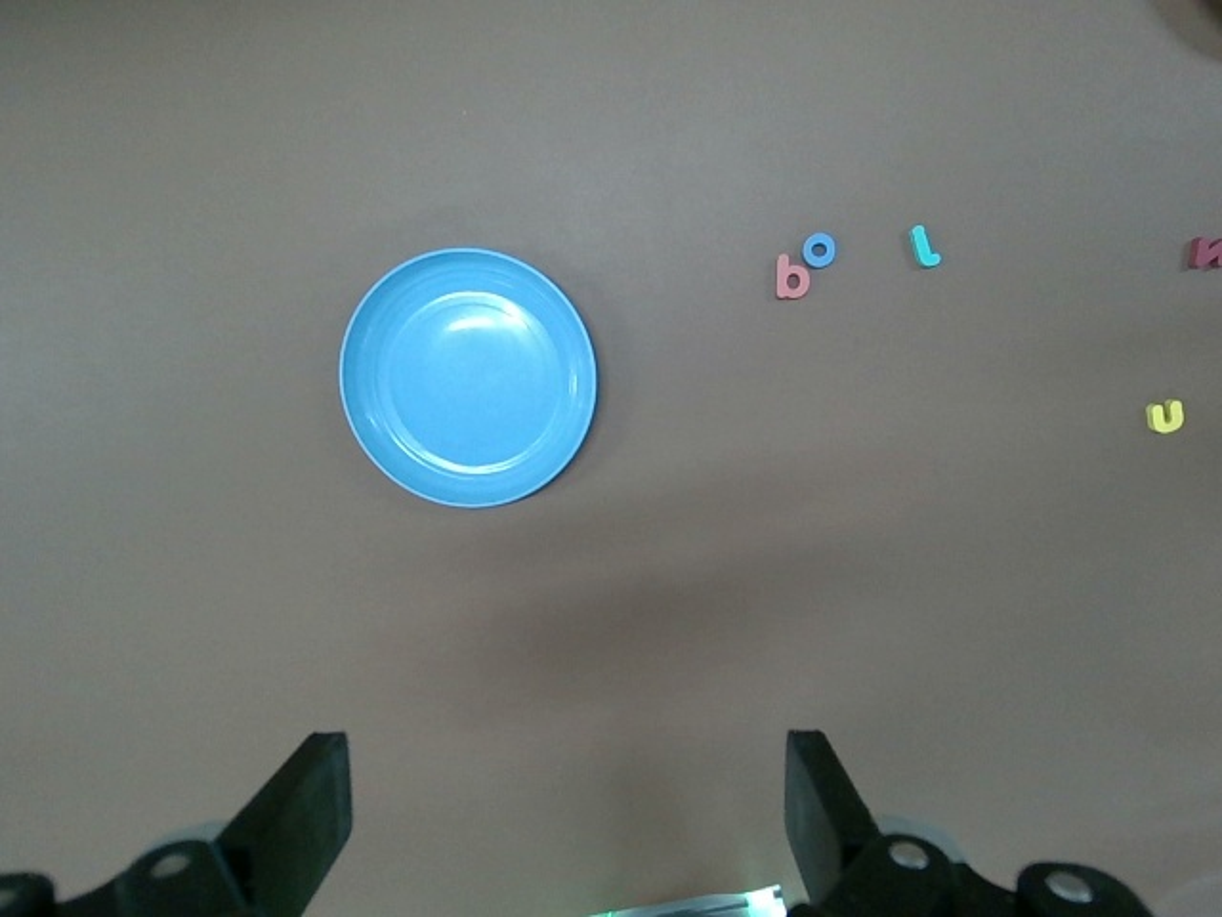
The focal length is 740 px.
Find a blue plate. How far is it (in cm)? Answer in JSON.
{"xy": [468, 373], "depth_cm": 58.3}
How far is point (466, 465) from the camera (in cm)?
59.6
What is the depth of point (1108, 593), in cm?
61.3
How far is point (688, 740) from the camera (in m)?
0.642
